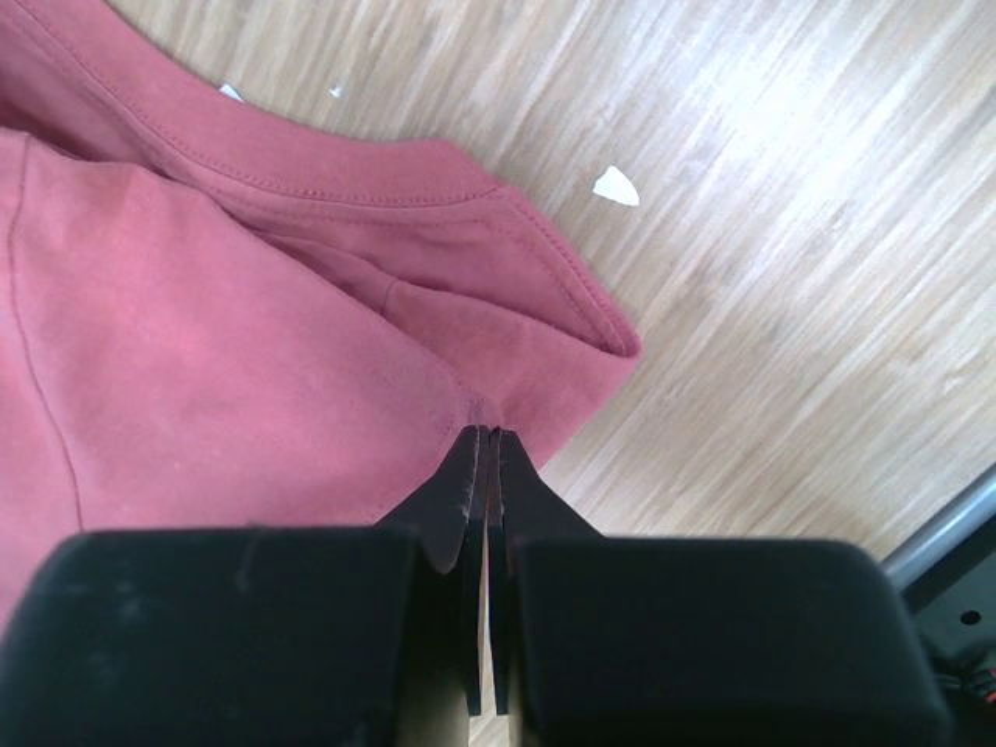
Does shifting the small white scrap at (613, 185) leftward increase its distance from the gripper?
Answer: no
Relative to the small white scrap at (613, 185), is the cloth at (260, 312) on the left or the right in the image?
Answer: left
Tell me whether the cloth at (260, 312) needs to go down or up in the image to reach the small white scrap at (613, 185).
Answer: up
